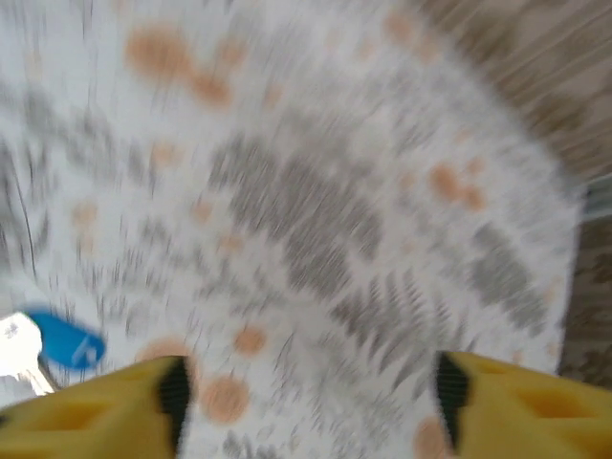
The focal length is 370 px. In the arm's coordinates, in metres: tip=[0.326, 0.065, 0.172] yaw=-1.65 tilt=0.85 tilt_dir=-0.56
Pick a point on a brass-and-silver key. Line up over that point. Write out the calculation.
Brass-and-silver key: pixel (20, 334)
Spot straight below the gripper: (189, 355)
Gap right in the image ≈ -0.088 m
Gap up in the image ≈ 0.013 m
Image right, in the arm's axes = (cos(yaw), sin(yaw)) = (cos(-1.65), sin(-1.65)) = (-0.079, -0.997)
Image up, in the arm's axes = (-sin(yaw), cos(yaw)) = (0.997, -0.079)
Move = gap right · image right + gap up · image up = -0.088 · (-0.079, -0.997) + 0.013 · (0.997, -0.079) = (0.020, 0.087) m
Goal = tip + move = (0.326, 0.065) + (0.020, 0.087) = (0.346, 0.152) m
Length of the move = √(0.020² + 0.087²) = 0.089 m
Lined up before moving (within 0.02 m)? 0.089 ≥ 0.02, so no
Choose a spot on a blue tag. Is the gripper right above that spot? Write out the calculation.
Blue tag: pixel (71, 346)
Spot straight below the gripper: (189, 355)
Gap right in the image ≈ -0.065 m
Gap up in the image ≈ 0.006 m
Image right, in the arm's axes = (cos(yaw), sin(yaw)) = (cos(-1.65), sin(-1.65)) = (-0.079, -0.997)
Image up, in the arm's axes = (-sin(yaw), cos(yaw)) = (0.997, -0.079)
Move = gap right · image right + gap up · image up = -0.065 · (-0.079, -0.997) + 0.006 · (0.997, -0.079) = (0.011, 0.064) m
Goal = tip + move = (0.326, 0.065) + (0.011, 0.064) = (0.337, 0.129) m
Length of the move = √(0.011² + 0.064²) = 0.065 m
Lined up (within 0.02 m)? 0.065 ≥ 0.02, so no
